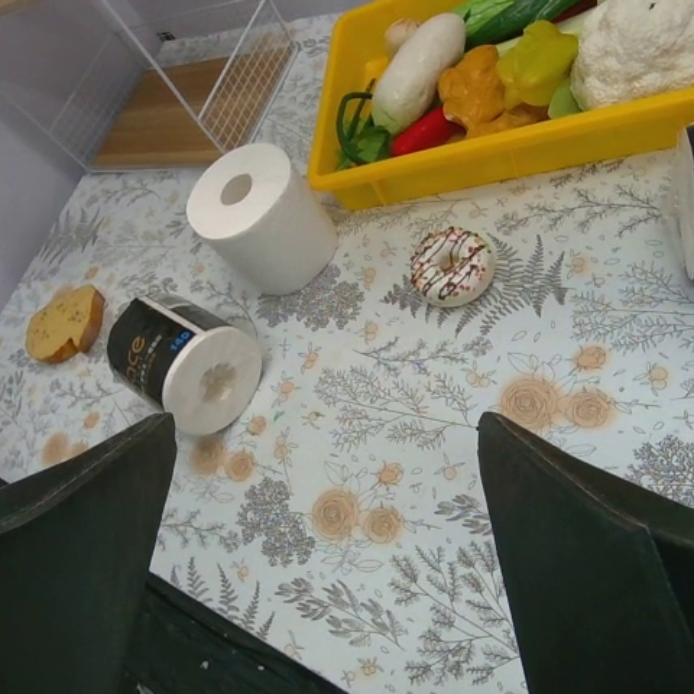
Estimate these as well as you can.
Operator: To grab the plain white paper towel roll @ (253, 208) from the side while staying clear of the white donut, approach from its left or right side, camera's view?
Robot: left
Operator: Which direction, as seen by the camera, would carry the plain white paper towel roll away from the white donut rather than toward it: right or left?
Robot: left
